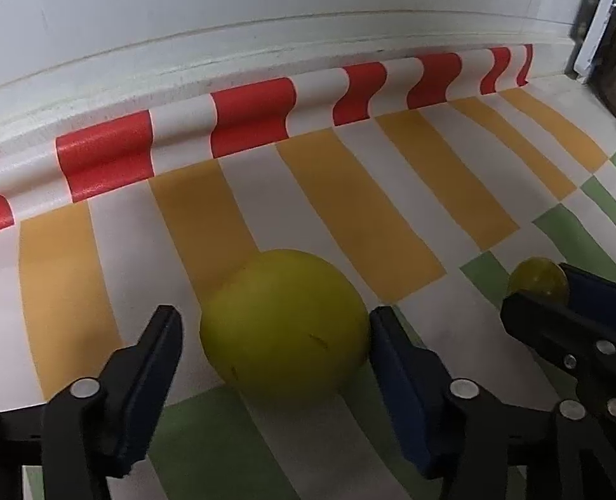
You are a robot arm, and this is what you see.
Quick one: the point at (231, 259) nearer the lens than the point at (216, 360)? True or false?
False
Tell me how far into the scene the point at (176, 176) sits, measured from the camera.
18.4 centimeters
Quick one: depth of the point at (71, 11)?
11.9 centimeters
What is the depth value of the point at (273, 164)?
19.7 centimeters
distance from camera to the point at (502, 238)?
18.7 centimeters
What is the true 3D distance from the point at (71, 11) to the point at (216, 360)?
15.0 centimeters
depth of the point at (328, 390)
10.8 centimeters
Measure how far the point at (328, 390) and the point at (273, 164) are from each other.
12.5 centimeters
